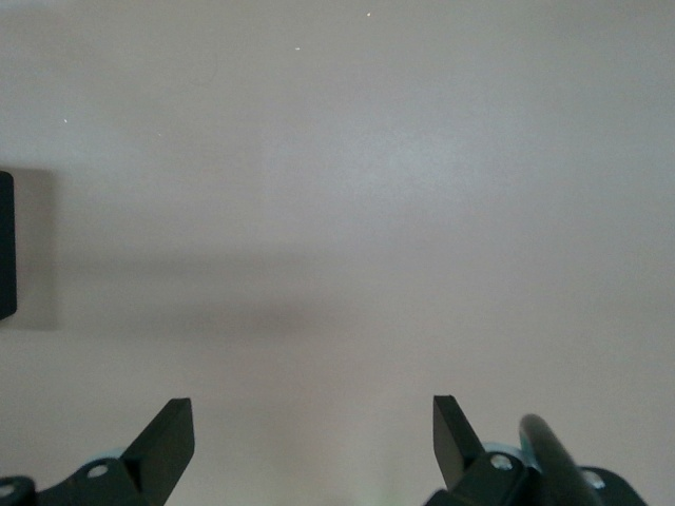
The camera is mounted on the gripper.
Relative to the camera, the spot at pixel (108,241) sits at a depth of 62.6 cm.
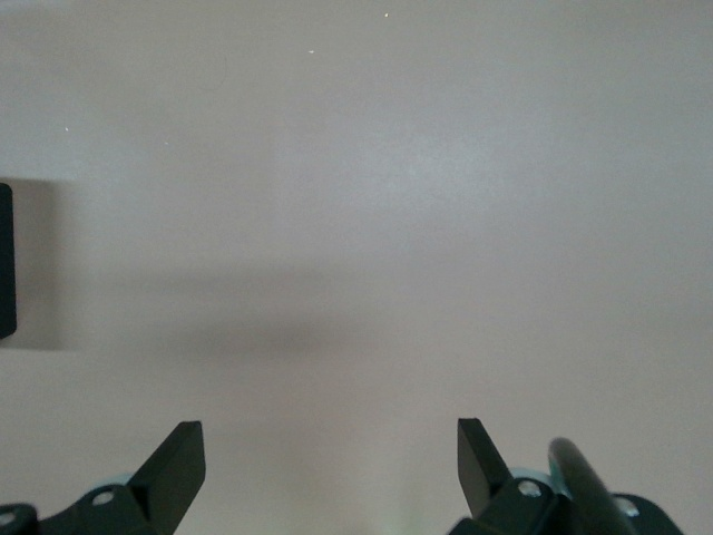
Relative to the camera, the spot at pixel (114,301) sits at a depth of 63.6 cm.
